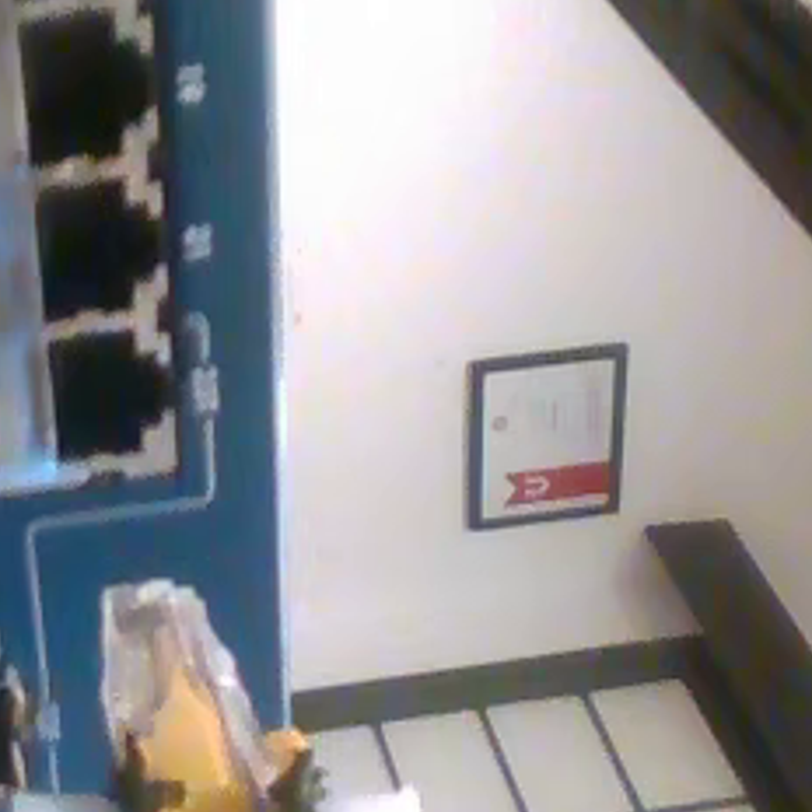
[request] Hey, how wide's the small port at (96, 239)?
[reply] 1.0 cm
